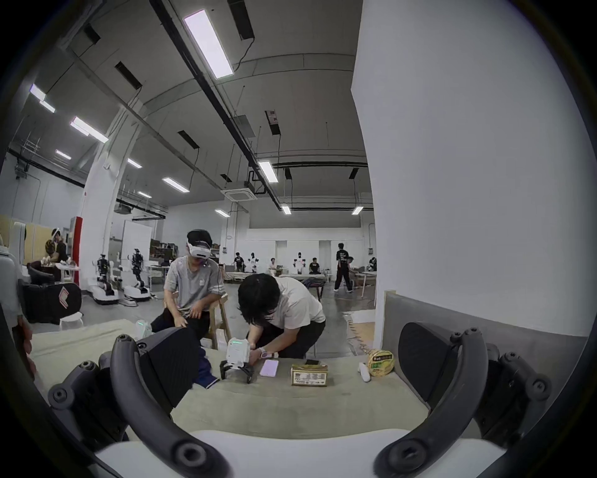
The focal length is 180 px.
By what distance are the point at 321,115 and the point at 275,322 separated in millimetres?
5573

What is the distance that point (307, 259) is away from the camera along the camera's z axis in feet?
28.381

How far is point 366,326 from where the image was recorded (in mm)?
2349

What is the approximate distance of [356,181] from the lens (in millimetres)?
8608

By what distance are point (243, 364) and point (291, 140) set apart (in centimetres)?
654.4

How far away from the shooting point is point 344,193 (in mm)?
9771

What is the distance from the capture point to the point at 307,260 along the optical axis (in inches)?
340.14

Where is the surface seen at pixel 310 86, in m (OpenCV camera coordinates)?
(0.297, -3.909, 3.401)

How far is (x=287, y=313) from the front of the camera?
0.930 m

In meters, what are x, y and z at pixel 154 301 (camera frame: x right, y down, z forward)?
(-3.239, 1.394, 2.963)

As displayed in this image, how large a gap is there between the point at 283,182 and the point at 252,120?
421.7cm

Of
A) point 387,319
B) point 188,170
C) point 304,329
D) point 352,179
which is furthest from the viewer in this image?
point 352,179

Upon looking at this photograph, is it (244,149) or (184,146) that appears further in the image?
(184,146)

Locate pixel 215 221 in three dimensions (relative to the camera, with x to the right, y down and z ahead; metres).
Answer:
(-4.589, -0.976, 9.056)

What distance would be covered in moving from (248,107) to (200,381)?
5.787 metres

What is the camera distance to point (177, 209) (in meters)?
9.025

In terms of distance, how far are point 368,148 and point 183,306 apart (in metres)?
2.120

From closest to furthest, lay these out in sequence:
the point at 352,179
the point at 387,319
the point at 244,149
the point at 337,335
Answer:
the point at 387,319, the point at 337,335, the point at 244,149, the point at 352,179

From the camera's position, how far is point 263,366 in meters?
0.741

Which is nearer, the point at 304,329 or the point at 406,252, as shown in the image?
the point at 406,252

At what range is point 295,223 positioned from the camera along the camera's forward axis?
9.046 meters

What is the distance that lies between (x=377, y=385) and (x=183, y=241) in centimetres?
1075.4
